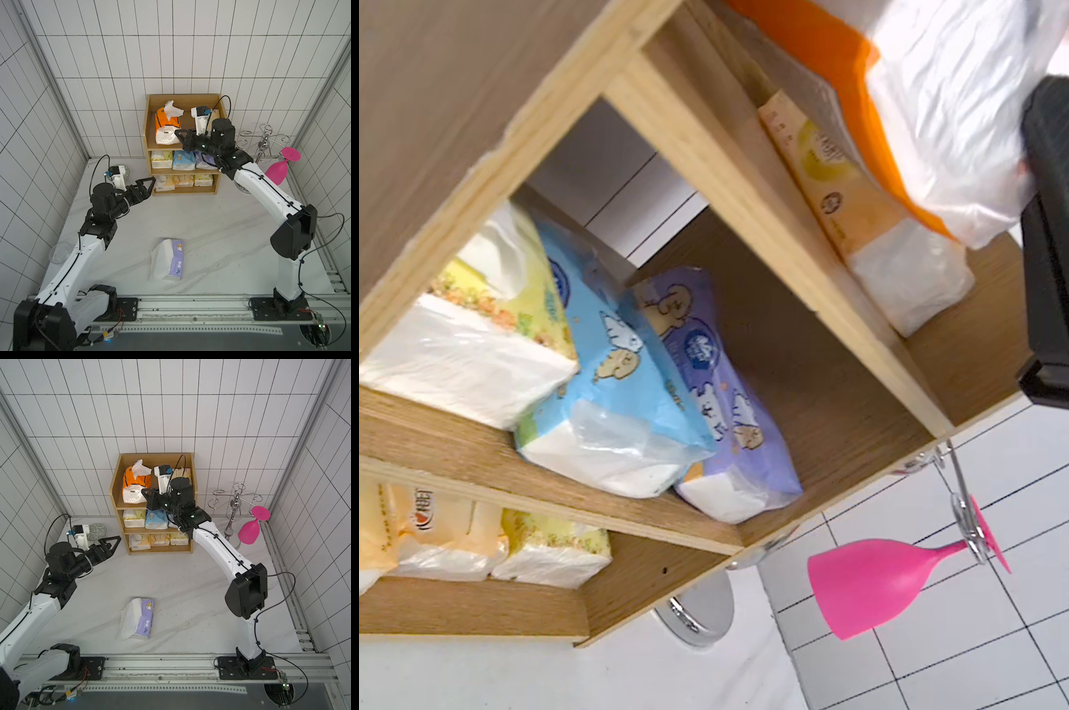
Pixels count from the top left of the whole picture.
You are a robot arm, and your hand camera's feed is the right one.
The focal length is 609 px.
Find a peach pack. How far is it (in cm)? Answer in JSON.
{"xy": [857, 210], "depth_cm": 30.6}
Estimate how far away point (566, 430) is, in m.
0.268
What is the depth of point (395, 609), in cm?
36.8
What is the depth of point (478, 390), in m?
0.249
